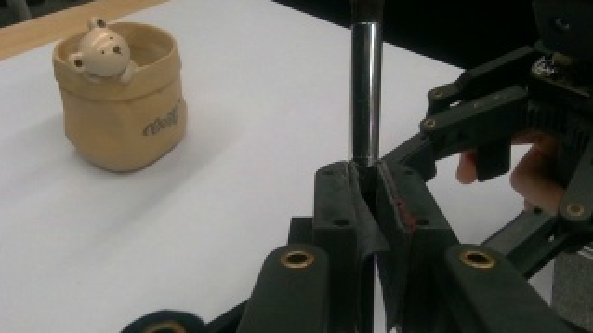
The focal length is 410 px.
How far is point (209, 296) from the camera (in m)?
0.23
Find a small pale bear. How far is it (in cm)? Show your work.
Location: (101, 60)
Endpoints: (93, 78), (119, 35)
Size in pixels = sqrt((119 - 93)^2 + (78 - 35)^2) = 50 px
Actual size ≈ 2.9 cm
Depth = focal length * actual size / size in pixels = 410 * 2.9 / 50 = 23.8 cm
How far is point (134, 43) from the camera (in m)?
0.30
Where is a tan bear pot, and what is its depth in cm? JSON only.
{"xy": [125, 116], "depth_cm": 26.2}
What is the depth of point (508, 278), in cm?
6.5
